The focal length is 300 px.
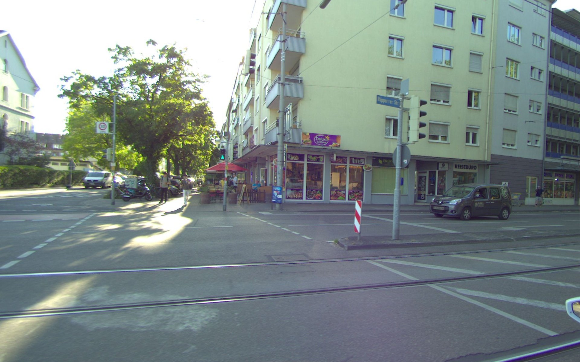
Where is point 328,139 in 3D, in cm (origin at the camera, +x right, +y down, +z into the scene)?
(220, -255, 1800)

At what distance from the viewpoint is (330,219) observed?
11755mm

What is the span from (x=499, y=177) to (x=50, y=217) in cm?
2898

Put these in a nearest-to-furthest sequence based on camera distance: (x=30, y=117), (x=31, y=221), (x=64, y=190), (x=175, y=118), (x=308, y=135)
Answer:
1. (x=31, y=221)
2. (x=308, y=135)
3. (x=175, y=118)
4. (x=64, y=190)
5. (x=30, y=117)

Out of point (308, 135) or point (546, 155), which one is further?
point (546, 155)

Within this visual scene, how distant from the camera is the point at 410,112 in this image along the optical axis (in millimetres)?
7444

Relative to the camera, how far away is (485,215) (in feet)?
51.7

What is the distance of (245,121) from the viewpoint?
31.3 meters

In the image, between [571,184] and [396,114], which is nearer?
[396,114]

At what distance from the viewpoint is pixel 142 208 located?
13.5 m

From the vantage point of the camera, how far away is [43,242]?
6.31m

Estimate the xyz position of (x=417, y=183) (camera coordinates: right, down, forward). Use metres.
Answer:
(10.12, 0.04, 24.11)

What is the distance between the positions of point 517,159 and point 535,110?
17.0 ft

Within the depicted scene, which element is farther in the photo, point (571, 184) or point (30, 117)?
point (30, 117)

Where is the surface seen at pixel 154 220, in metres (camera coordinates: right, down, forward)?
(-4.61, 1.20, 9.98)

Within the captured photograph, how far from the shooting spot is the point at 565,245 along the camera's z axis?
7925 millimetres

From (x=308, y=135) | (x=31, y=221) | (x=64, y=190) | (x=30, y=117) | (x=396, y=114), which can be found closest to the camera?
(x=396, y=114)

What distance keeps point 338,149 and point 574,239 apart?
37.3ft

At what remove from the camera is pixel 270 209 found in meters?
15.5

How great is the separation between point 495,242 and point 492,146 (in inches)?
780

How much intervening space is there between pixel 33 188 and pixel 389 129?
93.1ft

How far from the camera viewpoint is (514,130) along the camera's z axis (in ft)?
82.3

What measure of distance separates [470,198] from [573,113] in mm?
27646
